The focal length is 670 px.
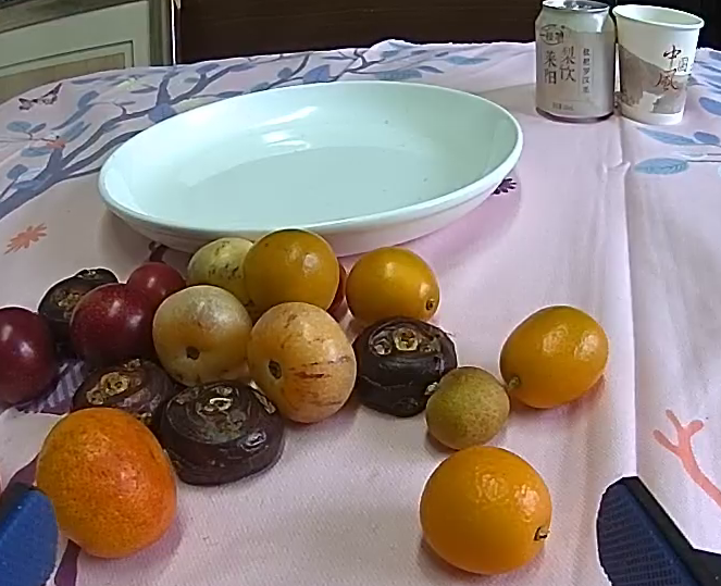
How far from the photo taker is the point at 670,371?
9.69 inches

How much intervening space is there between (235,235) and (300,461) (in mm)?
114

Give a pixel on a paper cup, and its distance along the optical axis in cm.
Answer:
(656, 63), 45.1 cm

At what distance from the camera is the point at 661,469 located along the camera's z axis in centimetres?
20.5

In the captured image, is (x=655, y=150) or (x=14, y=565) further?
(x=655, y=150)

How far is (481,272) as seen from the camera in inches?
12.84

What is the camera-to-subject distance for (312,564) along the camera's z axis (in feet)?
0.63

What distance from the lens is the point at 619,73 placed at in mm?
489

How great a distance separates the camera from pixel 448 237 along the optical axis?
35.7 centimetres

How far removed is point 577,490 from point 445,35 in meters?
1.17

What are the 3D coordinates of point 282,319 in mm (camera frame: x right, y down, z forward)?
(-28, 9, 236)

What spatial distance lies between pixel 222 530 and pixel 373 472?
2.17 inches

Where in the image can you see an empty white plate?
(153, 199)

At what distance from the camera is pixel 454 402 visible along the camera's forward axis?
0.727 feet

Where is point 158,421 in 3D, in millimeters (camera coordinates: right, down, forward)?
(-74, 47, 234)

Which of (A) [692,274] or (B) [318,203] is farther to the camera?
(B) [318,203]

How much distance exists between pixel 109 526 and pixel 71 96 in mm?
648

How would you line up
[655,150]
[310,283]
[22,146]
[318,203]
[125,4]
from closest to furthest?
[310,283] → [318,203] → [655,150] → [22,146] → [125,4]

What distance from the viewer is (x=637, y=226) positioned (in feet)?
1.14

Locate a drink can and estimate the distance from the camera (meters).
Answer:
(574,58), 0.473 meters

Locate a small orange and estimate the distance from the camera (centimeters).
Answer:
(485, 509), 17.3 centimeters
